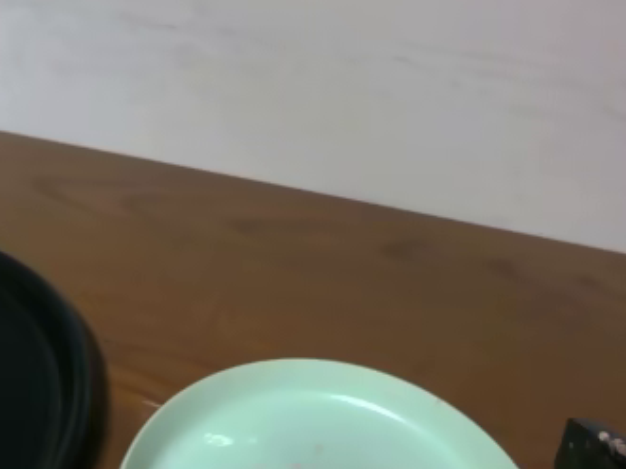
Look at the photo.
### Depth check: which is nearer the camera, pixel 477,67 or pixel 475,382?
a) pixel 477,67
b) pixel 475,382
b

### Who's closer to the camera, pixel 447,462 or the plain white wall at pixel 394,50?
a) pixel 447,462
b) the plain white wall at pixel 394,50
a

### Depth to pixel 543,258, please.
a) 23 inches
b) 7 inches
c) 40 inches
d) 13 inches
a

